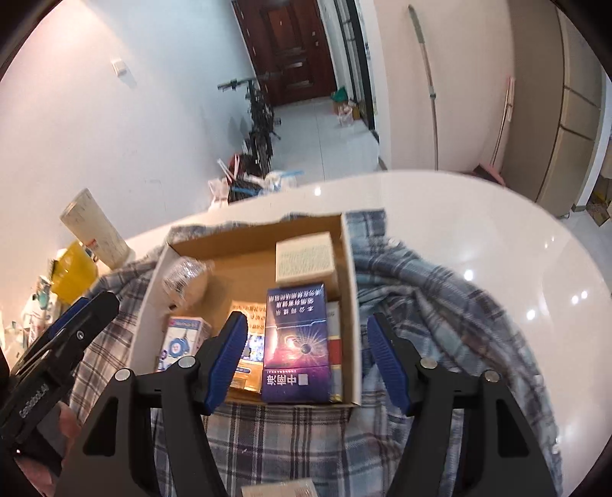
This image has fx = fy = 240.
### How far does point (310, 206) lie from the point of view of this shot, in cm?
about 34.5 centimeters

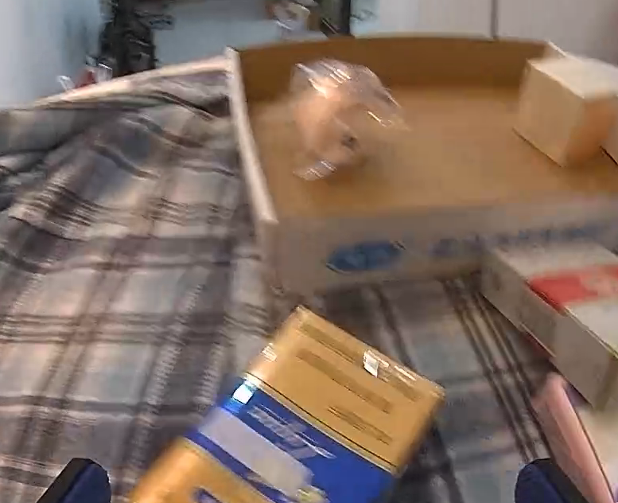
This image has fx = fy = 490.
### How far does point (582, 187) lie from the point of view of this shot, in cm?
about 25.6 centimeters

